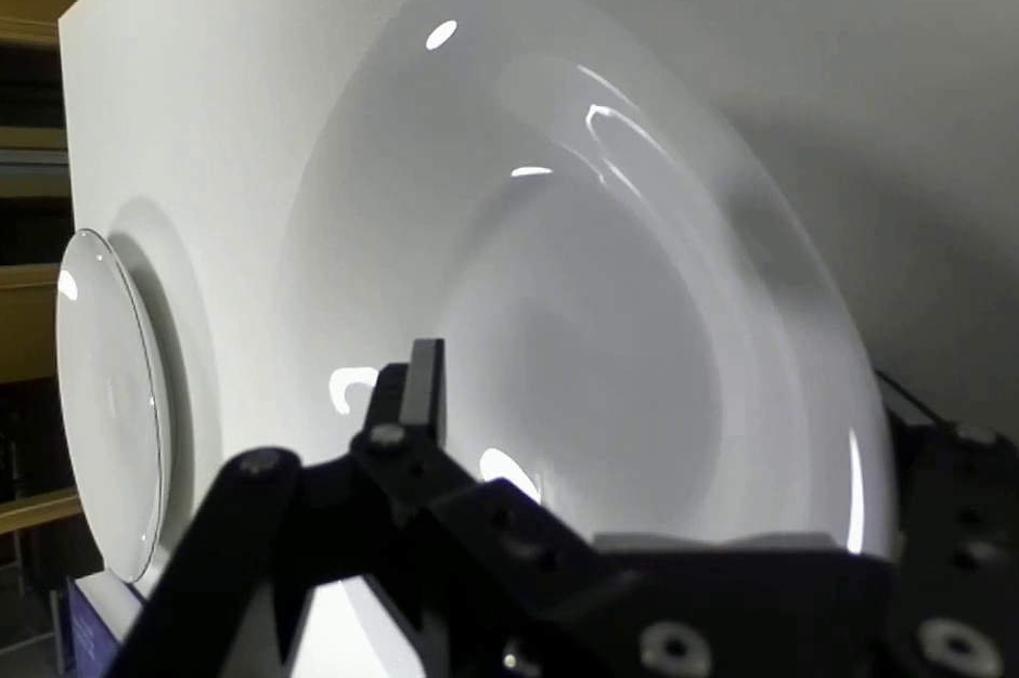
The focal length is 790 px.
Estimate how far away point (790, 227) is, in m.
0.17
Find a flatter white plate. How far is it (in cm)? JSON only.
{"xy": [106, 351], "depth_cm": 55.2}
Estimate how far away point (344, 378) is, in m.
0.30
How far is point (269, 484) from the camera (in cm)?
10.9
